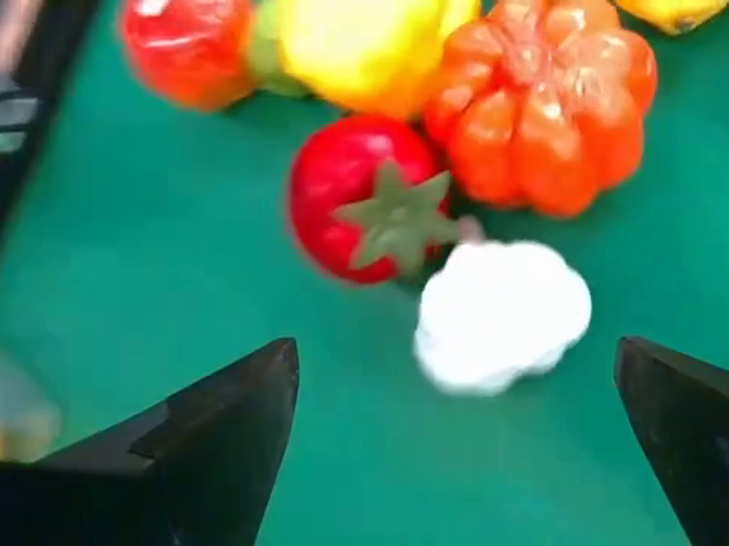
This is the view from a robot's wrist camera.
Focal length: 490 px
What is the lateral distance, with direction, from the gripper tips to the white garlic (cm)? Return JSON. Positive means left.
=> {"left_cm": -1.8}
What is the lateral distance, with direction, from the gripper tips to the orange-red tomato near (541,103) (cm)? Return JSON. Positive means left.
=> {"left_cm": -3.0}
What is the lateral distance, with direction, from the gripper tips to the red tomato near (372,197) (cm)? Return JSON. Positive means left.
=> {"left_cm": 2.7}
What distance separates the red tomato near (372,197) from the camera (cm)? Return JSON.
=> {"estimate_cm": 18.2}
